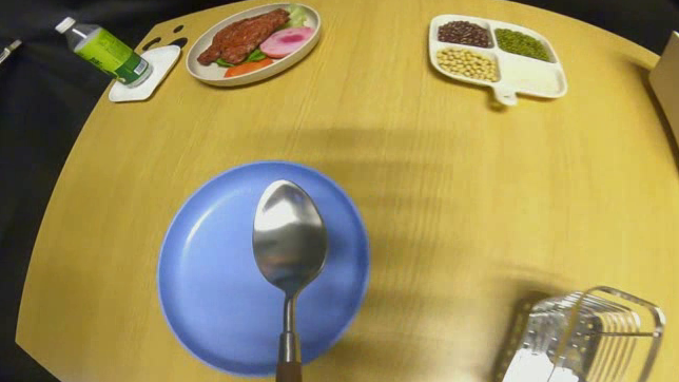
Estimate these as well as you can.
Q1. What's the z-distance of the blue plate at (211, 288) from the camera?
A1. 11.4 inches

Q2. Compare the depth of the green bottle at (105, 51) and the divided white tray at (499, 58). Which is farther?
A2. the green bottle

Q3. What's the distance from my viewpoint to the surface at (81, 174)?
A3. 17.4 inches

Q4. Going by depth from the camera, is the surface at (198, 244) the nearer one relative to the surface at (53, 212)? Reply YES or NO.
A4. YES

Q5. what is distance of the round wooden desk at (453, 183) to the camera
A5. 11.7 inches

